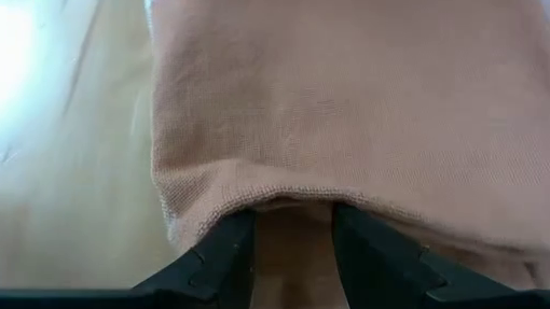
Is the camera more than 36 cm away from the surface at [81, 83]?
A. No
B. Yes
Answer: A
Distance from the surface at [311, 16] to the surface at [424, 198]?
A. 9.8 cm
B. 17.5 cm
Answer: A
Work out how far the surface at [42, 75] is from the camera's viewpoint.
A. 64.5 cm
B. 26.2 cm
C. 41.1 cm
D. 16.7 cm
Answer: D
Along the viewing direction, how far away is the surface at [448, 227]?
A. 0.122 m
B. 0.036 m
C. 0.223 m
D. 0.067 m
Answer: A
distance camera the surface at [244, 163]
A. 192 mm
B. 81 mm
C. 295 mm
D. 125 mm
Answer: D
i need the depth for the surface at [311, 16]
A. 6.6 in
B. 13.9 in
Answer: A
